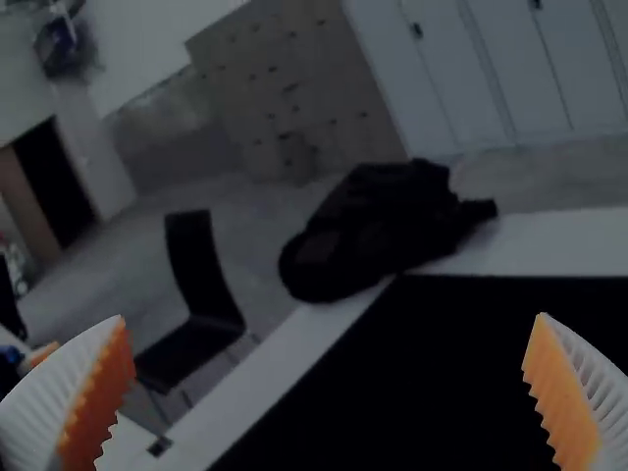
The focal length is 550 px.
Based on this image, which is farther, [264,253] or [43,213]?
[43,213]

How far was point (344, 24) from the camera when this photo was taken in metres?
3.888

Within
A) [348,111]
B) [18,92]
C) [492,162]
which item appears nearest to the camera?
[492,162]

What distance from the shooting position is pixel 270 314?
3058mm

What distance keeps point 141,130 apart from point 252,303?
4543 millimetres

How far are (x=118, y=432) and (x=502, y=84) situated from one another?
3256 millimetres

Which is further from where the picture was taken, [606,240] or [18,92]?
[18,92]

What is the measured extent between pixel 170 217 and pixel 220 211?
12.055 ft

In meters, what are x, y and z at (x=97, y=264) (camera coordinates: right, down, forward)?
(-2.804, 0.236, 6.295)

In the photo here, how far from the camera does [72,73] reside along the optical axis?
22.823 ft

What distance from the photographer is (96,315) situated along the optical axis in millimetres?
4647

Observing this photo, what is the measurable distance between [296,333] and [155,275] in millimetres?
4068

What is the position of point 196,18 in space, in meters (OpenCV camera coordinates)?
(-1.261, -2.304, 4.924)

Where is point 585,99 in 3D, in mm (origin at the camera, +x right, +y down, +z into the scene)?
(1722, -953, 3023)

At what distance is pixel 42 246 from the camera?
716.8 cm

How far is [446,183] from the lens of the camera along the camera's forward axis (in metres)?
1.151

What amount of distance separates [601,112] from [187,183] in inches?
210.62

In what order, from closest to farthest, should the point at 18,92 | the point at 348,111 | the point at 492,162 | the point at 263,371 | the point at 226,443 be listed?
1. the point at 226,443
2. the point at 263,371
3. the point at 492,162
4. the point at 348,111
5. the point at 18,92

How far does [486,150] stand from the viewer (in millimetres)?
3793

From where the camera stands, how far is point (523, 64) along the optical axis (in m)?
3.172

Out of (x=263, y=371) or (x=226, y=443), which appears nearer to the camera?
(x=226, y=443)

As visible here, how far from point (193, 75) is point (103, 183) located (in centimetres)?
285.3

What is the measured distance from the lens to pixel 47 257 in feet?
23.733
